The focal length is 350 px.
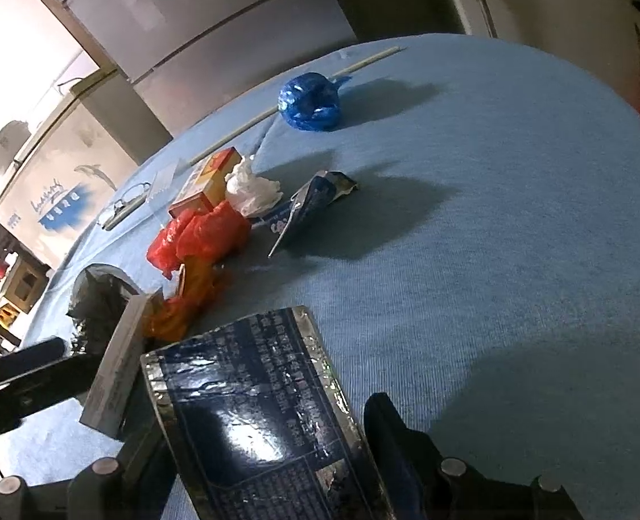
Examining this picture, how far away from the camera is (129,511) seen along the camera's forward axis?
0.178ft

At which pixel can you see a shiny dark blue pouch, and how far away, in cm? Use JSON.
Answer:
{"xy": [269, 440], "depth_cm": 8.4}

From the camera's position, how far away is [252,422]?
8.6cm

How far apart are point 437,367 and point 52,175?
147.6cm

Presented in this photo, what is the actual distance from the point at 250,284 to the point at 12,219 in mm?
1795

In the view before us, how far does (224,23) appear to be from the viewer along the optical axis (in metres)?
0.637

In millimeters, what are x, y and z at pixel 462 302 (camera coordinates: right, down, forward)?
(73, 20, 167)

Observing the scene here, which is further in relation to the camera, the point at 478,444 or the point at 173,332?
the point at 173,332

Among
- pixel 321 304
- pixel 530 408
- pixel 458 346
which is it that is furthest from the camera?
pixel 321 304

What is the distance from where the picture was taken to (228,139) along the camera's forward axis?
496mm

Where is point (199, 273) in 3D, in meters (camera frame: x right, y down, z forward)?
(-0.085, 0.009, 0.237)

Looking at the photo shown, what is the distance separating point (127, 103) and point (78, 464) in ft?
3.807

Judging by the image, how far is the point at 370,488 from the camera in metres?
0.084

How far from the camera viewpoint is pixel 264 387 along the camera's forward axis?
0.092m

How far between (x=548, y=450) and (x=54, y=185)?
5.170 ft

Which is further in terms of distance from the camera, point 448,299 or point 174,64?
point 174,64

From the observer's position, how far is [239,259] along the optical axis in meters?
0.270

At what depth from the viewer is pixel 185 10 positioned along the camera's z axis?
605 mm
